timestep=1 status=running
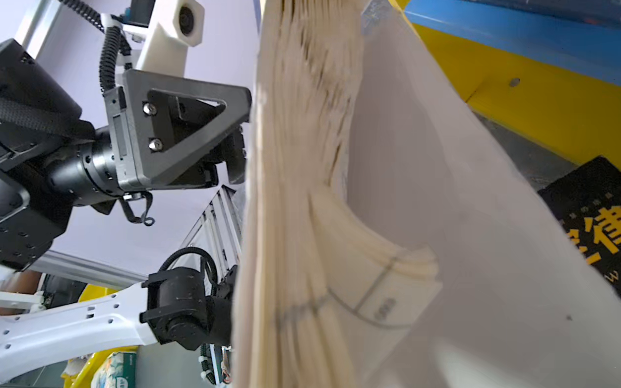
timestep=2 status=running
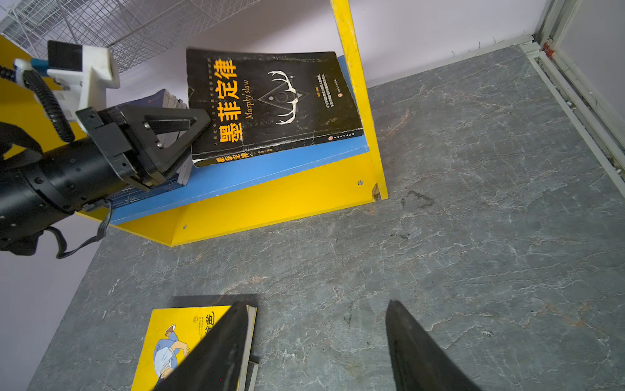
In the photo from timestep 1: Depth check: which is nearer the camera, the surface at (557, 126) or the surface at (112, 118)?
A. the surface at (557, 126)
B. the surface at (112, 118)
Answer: B
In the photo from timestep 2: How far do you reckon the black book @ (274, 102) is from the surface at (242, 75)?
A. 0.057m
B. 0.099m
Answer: A
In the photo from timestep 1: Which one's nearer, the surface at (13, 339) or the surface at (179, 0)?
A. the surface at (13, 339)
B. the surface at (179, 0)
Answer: B
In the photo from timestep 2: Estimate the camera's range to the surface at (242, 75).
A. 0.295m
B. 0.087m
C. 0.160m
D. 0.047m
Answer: A
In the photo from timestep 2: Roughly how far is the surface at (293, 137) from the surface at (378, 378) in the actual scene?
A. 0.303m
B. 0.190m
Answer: A
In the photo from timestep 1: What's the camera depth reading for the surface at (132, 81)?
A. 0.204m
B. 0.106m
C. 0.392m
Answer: A
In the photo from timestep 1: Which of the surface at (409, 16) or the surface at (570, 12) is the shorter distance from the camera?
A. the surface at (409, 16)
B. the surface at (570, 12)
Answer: B
